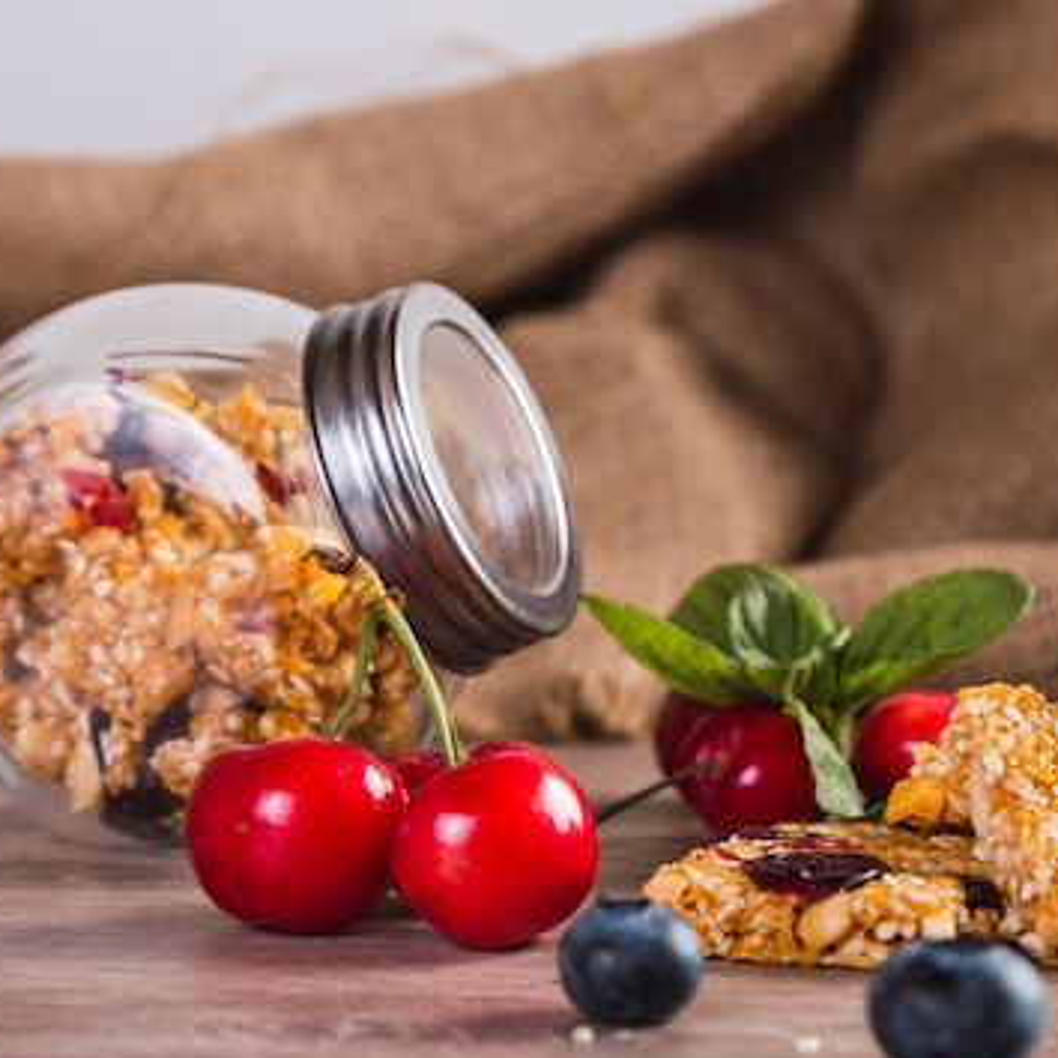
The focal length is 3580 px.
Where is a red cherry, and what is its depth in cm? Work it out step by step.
Location: (294, 832)
Opposite edges: (186, 838), (396, 826)
Span in pixels = sqrt((396 - 186)**2 + (838 - 826)**2) = 210 px
Actual span ~ 2.4 cm
Depth = focal length * actual span / span in pixels = 3580 * 2.4 / 210 = 40.9 cm
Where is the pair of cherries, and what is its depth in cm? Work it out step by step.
Location: (393, 820)
Opposite edges: (189, 799), (596, 844)
Span in pixels = sqrt((596 - 189)**2 + (844 - 799)**2) = 409 px
Actual span ~ 4.7 cm
Depth = focal length * actual span / span in pixels = 3580 * 4.7 / 409 = 41.1 cm
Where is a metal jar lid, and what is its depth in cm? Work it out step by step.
Location: (443, 470)
Opposite edges: (369, 300), (521, 647)
Span in pixels = sqrt((521 - 369)**2 + (647 - 300)**2) = 379 px
Actual span ~ 4.7 cm
Depth = focal length * actual span / span in pixels = 3580 * 4.7 / 379 = 44.4 cm
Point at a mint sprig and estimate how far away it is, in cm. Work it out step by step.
Location: (811, 647)
Opposite edges: (632, 653), (1026, 605)
Span in pixels = sqrt((1026 - 632)**2 + (653 - 605)**2) = 397 px
Actual span ~ 5.2 cm
Depth = focal length * actual span / span in pixels = 3580 * 5.2 / 397 = 46.9 cm
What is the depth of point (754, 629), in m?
0.479
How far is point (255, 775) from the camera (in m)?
0.410
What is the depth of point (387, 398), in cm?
43.6
